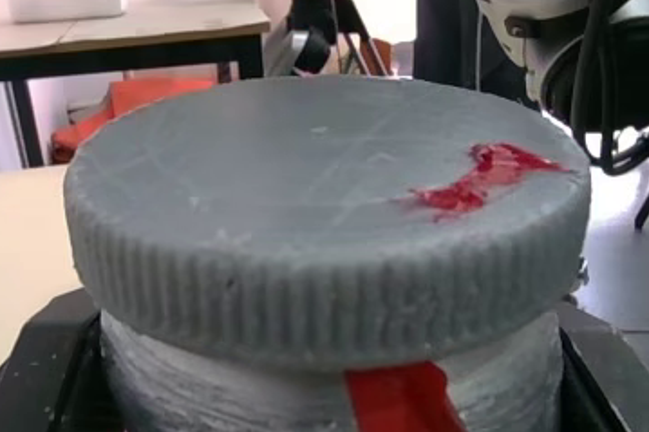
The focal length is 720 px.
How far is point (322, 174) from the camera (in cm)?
6.7
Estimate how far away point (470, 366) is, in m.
0.062
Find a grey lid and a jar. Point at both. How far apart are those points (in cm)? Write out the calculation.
Grey lid: pixel (228, 262), depth: about 5.6 cm
Jar: pixel (326, 264), depth: about 5.5 cm
Gap in the image plane: about 0.7 cm
Depth gap = 5.6 - 5.5 = 0.1 cm
Straight-line distance = sqrt(gap in the image plane^2 + depth gap^2) = sqrt(0.7^2 + 0.1^2) = 0.7 cm
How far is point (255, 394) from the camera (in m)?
0.061
